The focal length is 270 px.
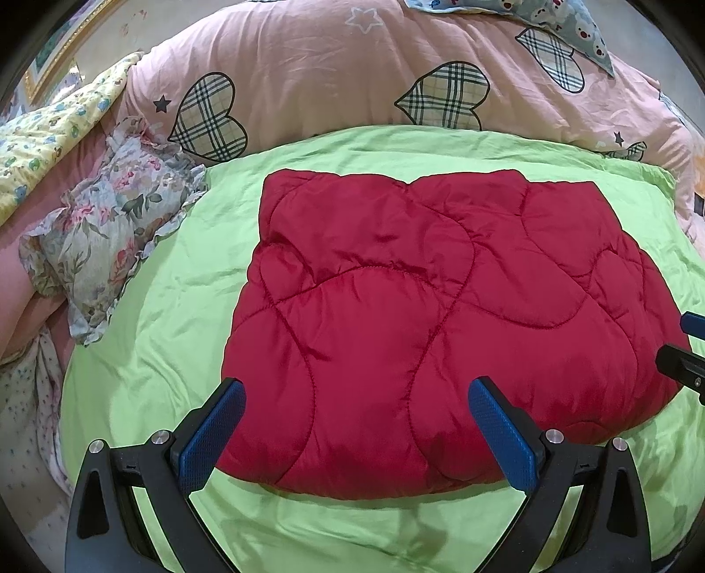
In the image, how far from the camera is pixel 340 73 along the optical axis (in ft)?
1.24

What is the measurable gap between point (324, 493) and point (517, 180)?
1.220ft

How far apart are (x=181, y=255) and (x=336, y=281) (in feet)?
1.18

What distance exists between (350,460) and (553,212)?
29.8 centimetres

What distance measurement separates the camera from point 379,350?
18.9cm

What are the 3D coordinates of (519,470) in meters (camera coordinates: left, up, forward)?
(-0.051, -0.055, 0.061)

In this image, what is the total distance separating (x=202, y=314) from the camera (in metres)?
0.34

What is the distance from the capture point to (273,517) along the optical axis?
18.8 cm

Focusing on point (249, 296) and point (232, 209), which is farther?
point (232, 209)

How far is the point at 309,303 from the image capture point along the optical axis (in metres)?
0.22

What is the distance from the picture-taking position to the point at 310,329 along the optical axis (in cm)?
20.7

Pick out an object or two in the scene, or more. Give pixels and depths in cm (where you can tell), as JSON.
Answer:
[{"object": "green blanket", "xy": [176, 309], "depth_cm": 35.3}, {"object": "red quilted jacket", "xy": [436, 318], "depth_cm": 19.4}, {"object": "pink duvet", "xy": [317, 75], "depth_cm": 37.4}, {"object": "floral pillow", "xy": [106, 234]}]

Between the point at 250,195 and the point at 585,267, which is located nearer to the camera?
the point at 585,267

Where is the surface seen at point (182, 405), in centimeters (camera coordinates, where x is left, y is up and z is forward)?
(21.0, -13.5, 26.6)

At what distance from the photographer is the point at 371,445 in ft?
0.51

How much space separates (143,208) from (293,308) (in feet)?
1.52

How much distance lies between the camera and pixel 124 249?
15.10 inches

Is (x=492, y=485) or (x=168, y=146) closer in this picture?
(x=492, y=485)
